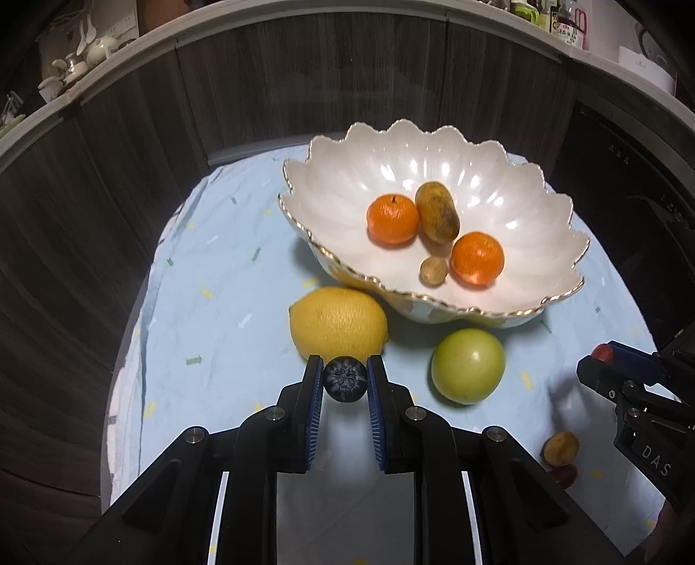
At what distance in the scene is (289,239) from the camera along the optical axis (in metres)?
0.248

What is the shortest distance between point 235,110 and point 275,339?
568mm

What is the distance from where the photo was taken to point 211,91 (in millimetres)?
406

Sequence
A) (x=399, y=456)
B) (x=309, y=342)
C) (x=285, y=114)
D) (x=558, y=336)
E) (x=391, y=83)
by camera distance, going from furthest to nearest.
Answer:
(x=285, y=114)
(x=391, y=83)
(x=558, y=336)
(x=309, y=342)
(x=399, y=456)

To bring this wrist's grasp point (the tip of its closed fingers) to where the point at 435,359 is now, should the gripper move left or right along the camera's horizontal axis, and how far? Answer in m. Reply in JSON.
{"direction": "right", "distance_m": 0.055}

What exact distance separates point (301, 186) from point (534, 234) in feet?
0.783

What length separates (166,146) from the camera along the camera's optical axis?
0.487m

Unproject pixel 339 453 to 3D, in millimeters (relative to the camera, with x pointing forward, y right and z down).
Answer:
(142, -3, 95)

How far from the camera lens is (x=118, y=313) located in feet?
2.012

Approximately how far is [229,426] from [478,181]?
0.353m

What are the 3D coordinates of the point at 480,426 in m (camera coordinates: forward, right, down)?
(0.145, 0.090, 0.086)

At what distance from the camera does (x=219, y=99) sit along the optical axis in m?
0.429

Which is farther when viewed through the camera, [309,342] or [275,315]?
[275,315]

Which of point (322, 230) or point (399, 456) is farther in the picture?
point (322, 230)

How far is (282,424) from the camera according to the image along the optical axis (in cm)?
7.0

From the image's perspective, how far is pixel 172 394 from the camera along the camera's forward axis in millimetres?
160

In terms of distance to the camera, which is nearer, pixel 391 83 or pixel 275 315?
pixel 275 315

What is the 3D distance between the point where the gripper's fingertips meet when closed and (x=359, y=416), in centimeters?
4.9

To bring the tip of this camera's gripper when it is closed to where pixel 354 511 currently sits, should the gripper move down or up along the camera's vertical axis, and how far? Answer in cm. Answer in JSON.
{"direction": "down", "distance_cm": 9.1}

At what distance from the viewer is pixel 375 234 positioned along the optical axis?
8.91 inches

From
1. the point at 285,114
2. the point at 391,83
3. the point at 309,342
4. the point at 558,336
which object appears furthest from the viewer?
the point at 285,114

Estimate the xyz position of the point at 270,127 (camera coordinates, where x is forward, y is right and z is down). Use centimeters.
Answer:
(51.5, -17.4, -39.6)

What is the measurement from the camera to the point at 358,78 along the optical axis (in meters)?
0.433

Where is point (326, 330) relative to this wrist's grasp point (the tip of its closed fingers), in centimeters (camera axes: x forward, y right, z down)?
(1.3, -1.0, -1.7)

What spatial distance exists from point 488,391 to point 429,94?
627mm

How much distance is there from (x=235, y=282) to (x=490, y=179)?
0.305 meters

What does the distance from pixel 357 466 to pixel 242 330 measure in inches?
5.01
